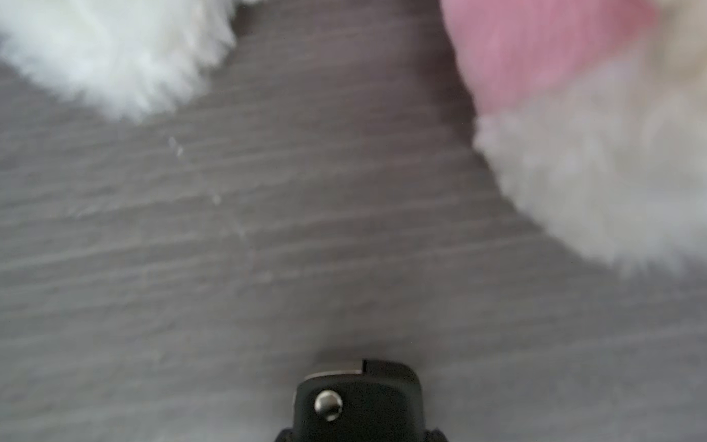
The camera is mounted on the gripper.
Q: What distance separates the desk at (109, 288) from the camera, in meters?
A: The desk at (109, 288) sits 0.107 meters from the camera.
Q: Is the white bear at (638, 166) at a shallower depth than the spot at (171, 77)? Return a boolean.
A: true
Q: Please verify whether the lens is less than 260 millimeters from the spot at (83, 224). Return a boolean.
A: true
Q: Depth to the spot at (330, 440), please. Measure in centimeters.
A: From the lens, the spot at (330, 440) is about 7.3 centimeters away.
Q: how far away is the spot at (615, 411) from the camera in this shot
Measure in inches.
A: From the lens, the spot at (615, 411) is about 3.9 inches away.
